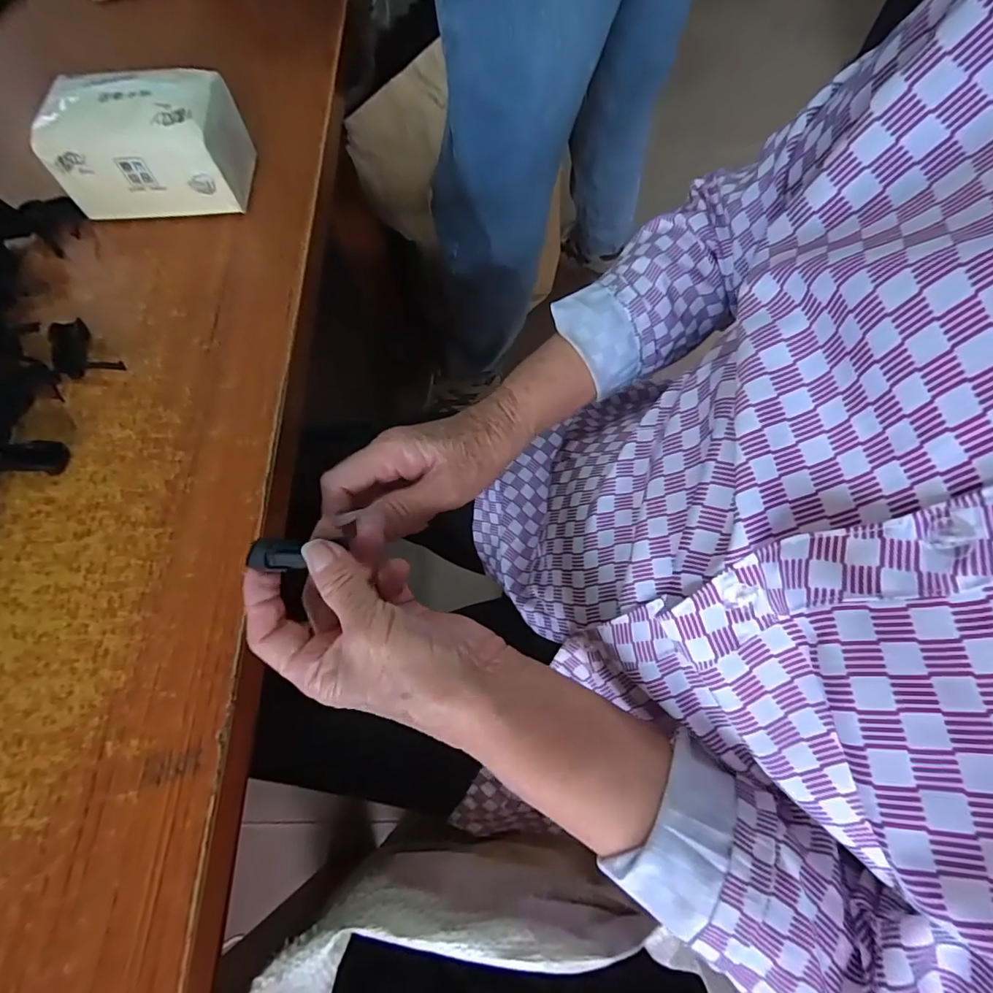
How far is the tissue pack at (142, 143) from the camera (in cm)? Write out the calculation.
Opposite edges: (33, 150), (251, 139)
Real size ≈ 18.3 cm
Apparent size = √((251 − 33)² + (150 − 139)²) = 218 px
Focal length ≈ 510 px
Depth = focal length × real size / apparent size = 510 × 18.3 / 218 = 42.8 cm
